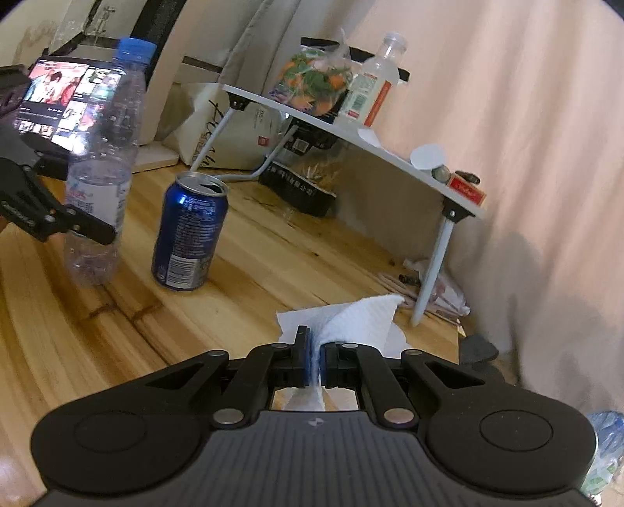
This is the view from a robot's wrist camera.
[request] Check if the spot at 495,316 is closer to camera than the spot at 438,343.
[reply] no
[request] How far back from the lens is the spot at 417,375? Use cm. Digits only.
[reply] 7
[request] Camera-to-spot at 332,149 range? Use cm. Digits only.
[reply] 62
